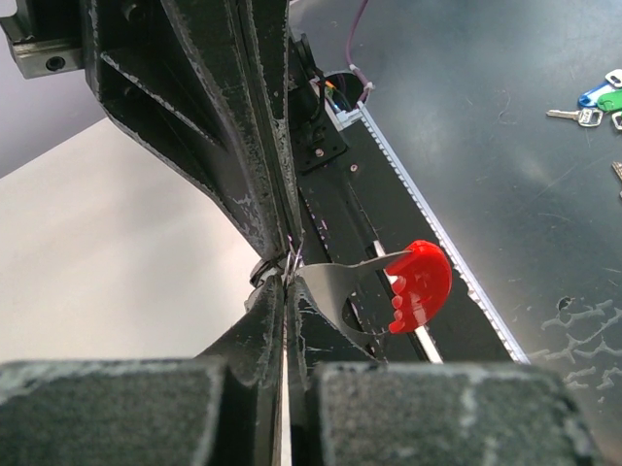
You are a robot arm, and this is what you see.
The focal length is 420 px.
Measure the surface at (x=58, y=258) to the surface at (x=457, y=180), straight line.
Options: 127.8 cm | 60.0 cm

60.0 cm

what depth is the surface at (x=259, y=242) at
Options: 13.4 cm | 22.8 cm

13.4 cm

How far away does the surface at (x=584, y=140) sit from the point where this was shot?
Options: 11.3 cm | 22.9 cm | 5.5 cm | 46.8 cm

46.8 cm

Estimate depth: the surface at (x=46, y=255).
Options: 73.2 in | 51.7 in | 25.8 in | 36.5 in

25.8 in

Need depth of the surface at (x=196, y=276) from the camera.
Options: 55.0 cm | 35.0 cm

55.0 cm

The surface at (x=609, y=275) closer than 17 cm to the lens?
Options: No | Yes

No

